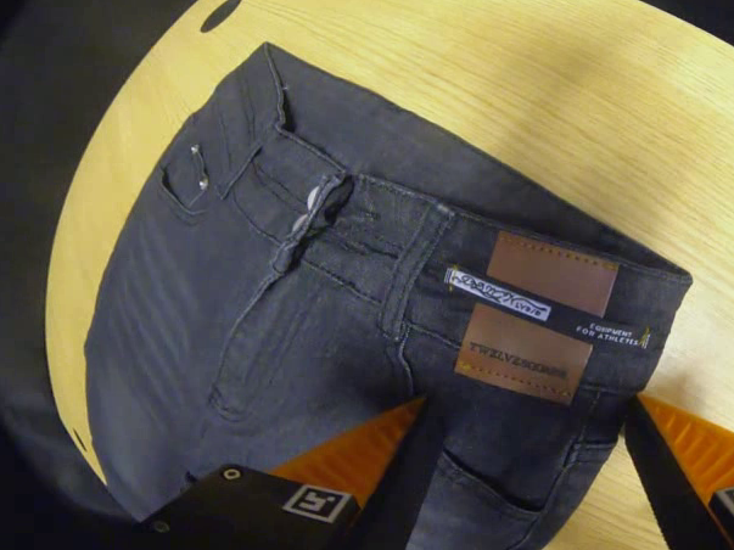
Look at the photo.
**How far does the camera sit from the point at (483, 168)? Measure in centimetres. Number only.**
14.0

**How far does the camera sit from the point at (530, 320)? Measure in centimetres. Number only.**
12.1

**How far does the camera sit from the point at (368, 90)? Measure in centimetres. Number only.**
17.4

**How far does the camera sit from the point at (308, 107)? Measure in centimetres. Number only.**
18.9

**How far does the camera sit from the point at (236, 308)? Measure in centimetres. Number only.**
18.9

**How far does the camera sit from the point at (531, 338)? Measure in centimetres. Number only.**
12.1

